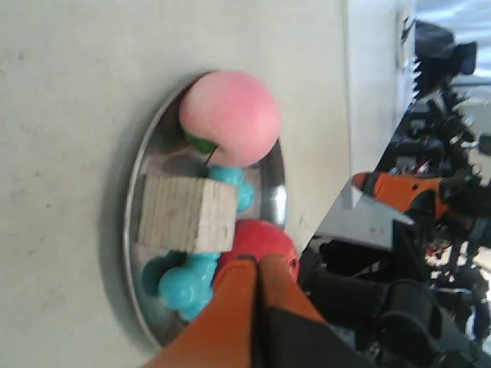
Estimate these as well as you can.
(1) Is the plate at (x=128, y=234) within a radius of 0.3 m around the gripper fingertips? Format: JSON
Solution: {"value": true}
